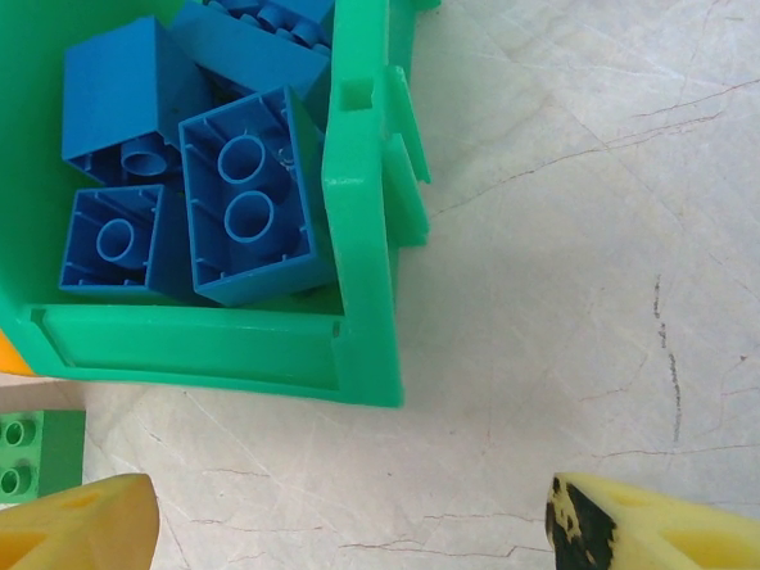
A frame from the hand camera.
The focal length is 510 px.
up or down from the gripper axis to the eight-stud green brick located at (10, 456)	Down.
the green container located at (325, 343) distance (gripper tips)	4 cm.
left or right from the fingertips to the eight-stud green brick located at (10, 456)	Left.
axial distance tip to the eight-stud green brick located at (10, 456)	7 cm.
